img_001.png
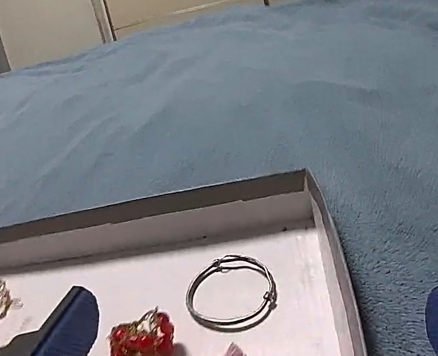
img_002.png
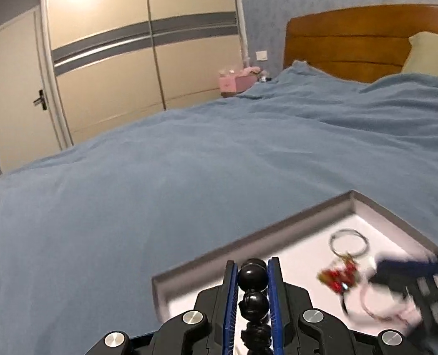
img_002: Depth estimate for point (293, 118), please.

approximately 847 mm

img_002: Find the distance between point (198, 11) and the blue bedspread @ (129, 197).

approximately 2227 mm

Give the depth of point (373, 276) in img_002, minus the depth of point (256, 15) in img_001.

-976 mm

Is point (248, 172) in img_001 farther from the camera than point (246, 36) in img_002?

no

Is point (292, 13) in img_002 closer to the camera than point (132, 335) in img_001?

no

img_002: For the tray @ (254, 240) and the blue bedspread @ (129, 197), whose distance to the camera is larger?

the blue bedspread

